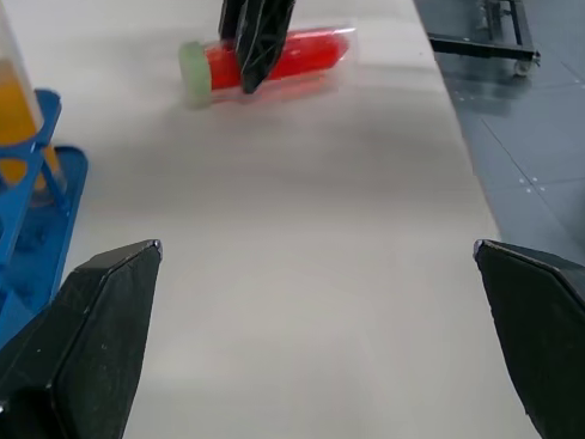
Operator: Range to the surface at (x=110, y=231)? Use a full sentence.
Robot: From the lens, the surface at (x=110, y=231) is about 23.7 centimeters away.
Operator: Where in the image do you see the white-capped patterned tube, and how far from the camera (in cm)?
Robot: I can't see the white-capped patterned tube here.
Operator: Taking 47 centimeters as the threshold, is the surface at (x=24, y=93) beyond it from the camera? Write 1 for yes and 0 for no.
Robot: 0
Operator: Do you have the red tube in sight? Write 1 for yes and 0 for no.
Robot: 1
